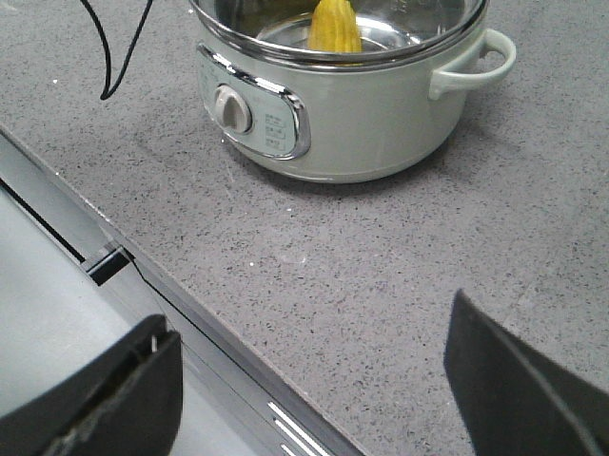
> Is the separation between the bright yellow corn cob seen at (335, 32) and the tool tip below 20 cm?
no
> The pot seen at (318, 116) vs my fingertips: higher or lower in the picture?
higher
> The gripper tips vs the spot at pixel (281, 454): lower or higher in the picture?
higher
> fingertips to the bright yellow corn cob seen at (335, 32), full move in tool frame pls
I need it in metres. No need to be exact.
right by 0.02, then up by 0.08, then forward by 0.34
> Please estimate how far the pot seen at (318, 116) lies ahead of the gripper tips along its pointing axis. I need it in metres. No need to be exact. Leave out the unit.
0.25
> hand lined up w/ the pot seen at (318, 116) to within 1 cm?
no
